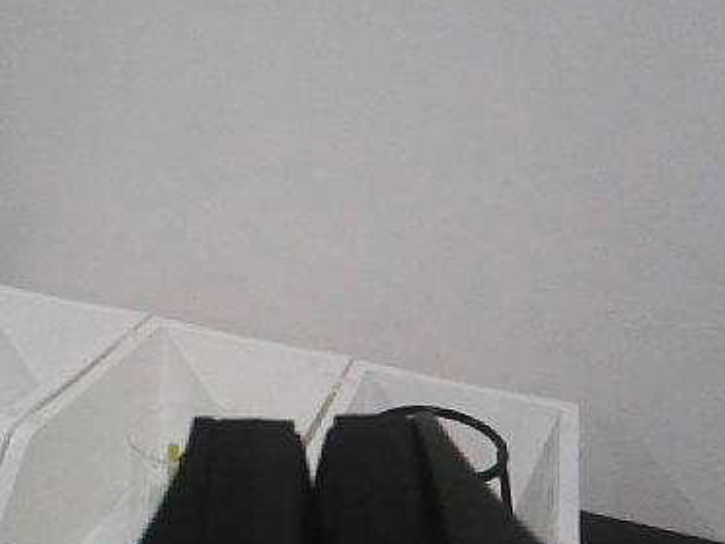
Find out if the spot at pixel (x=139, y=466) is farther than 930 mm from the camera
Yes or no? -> No.
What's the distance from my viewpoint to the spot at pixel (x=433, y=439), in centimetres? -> It's about 11.0 cm away.
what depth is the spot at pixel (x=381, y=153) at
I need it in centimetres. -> Looks like 70.1 cm.
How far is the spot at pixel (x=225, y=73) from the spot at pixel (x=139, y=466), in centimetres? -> Roughly 30.1 cm in a straight line.
